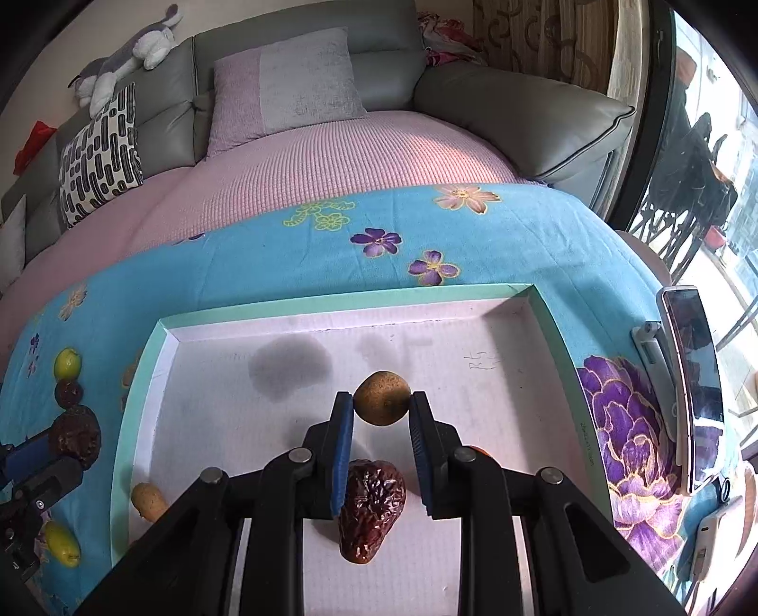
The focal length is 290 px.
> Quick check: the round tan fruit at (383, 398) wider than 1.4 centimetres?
yes
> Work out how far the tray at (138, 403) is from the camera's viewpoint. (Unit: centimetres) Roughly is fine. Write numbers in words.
fifteen centimetres
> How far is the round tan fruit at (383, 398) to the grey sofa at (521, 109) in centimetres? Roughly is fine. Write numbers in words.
fifty-five centimetres
